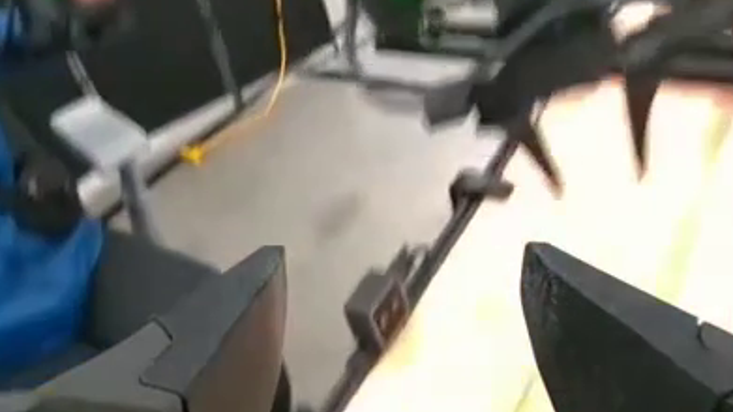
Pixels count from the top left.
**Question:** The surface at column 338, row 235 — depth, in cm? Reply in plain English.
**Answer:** The range from the camera to the surface at column 338, row 235 is 184.8 cm.

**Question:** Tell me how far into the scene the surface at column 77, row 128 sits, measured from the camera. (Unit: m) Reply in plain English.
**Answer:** From where the picture was taken, the surface at column 77, row 128 is about 0.975 m away.

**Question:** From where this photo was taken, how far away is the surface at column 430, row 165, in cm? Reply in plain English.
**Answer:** The range from the camera to the surface at column 430, row 165 is 200.5 cm.

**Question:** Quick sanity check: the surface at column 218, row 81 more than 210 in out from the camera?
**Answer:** no

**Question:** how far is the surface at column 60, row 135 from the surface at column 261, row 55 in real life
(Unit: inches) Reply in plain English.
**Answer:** The surface at column 60, row 135 lies at a distance from the surface at column 261, row 55 of about 66.0 in.

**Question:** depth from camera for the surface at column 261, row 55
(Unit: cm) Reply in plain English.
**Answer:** The camera sees the surface at column 261, row 55 at a depth of 256.6 cm.

